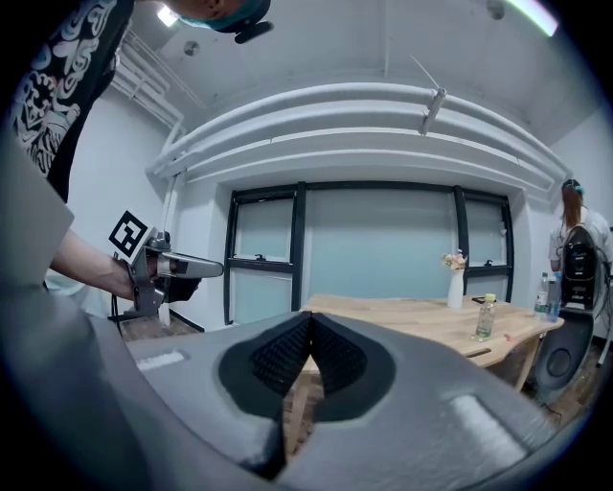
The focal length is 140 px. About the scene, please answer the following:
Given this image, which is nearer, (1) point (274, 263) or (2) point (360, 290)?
(2) point (360, 290)

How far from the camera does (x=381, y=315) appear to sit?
65.8 centimetres

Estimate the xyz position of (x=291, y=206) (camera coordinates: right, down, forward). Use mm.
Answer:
(-191, -398, 1592)

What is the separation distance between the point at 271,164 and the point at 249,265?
1.138 meters

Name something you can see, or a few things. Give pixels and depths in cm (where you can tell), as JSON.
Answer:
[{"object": "bottle", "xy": [486, 319]}, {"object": "table", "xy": [431, 321], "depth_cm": 51.5}, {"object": "backpack", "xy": [578, 260]}, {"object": "vase", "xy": [455, 289]}]

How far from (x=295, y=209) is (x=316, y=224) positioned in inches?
10.79

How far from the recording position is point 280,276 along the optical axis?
5.073 feet

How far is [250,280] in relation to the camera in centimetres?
164.1

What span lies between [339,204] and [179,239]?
2126 millimetres

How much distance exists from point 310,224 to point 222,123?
1243 mm

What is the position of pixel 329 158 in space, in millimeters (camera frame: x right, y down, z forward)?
(181, -742, 1177)

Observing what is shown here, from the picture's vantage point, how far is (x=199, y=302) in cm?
138.8

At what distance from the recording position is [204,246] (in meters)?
1.438

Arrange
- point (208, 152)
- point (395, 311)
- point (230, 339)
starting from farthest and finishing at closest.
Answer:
1. point (208, 152)
2. point (395, 311)
3. point (230, 339)

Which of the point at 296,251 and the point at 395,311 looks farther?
the point at 296,251

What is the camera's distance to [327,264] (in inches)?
57.25

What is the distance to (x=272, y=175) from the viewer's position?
53.67 inches

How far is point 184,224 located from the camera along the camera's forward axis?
1590mm
